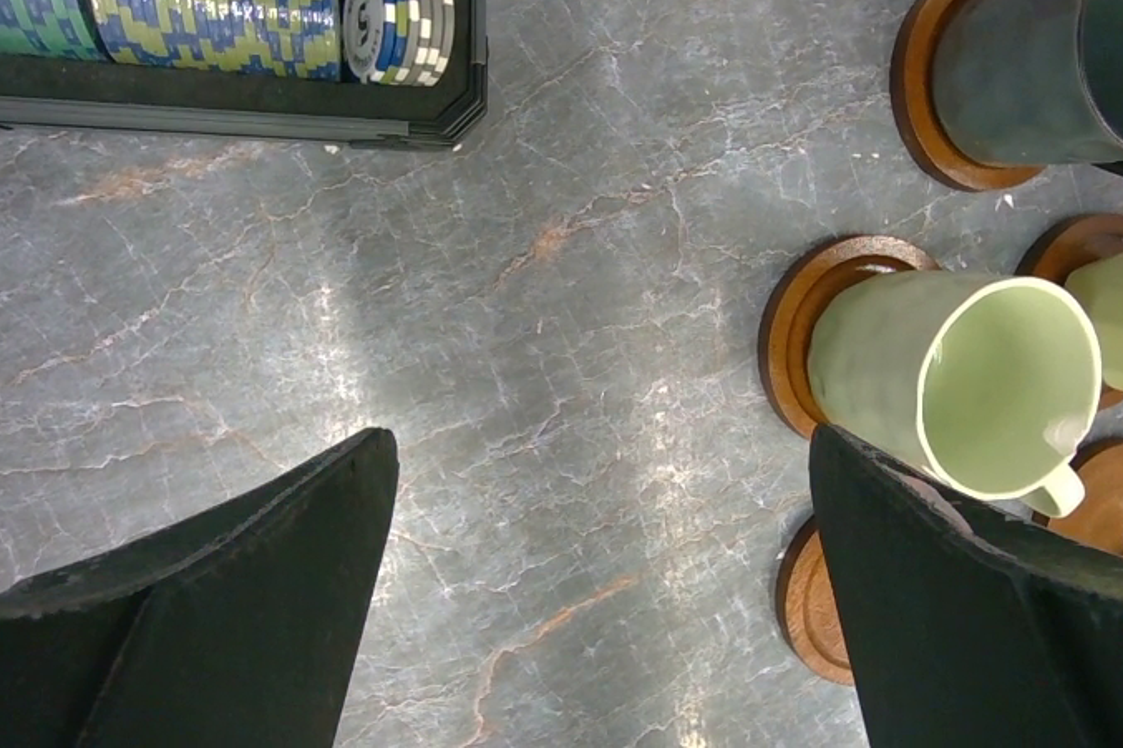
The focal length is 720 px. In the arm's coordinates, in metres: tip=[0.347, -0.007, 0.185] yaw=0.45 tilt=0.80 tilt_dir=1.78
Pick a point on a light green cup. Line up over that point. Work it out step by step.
Light green cup: pixel (921, 370)
Spot straight below the gripper: (508, 349)
Gap right in the picture ≈ 0.140 m
Gap up in the picture ≈ -0.001 m
Picture right, in the arm's axes = (cos(yaw), sin(yaw)) = (cos(0.45), sin(0.45)) = (0.900, 0.435)
Picture up, in the arm's axes = (-sin(yaw), cos(yaw)) = (-0.435, 0.900)
Move = gap right × picture right + gap up × picture up = 0.140 × (0.900, 0.435) + (-0.001) × (-0.435, 0.900) = (0.126, 0.060) m
Target = tip + move = (0.347, -0.007) + (0.126, 0.060) = (0.473, 0.053) m
Length of the move = √(0.126² + 0.060²) = 0.140 m
Lined up to begin with (within 0.02 m)? 0.140 ≥ 0.02, so no
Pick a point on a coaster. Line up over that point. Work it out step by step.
Coaster: pixel (976, 176)
Spot straight below the gripper: (508, 349)
Gap right in the picture ≈ 0.234 m
Gap up in the picture ≈ 0.081 m
Picture right, in the arm's axes = (cos(yaw), sin(yaw)) = (cos(0.45), sin(0.45)) = (0.900, 0.435)
Picture up, in the arm's axes = (-sin(yaw), cos(yaw)) = (-0.435, 0.900)
Move = gap right × picture right + gap up × picture up = 0.234 × (0.900, 0.435) + 0.081 × (-0.435, 0.900) = (0.175, 0.175) m
Target = tip + move = (0.347, -0.007) + (0.175, 0.175) = (0.522, 0.168) m
Length of the move = √(0.175² + 0.175²) = 0.247 m
Lined up to begin with (within 0.02 m)? 0.247 ≥ 0.02, so no
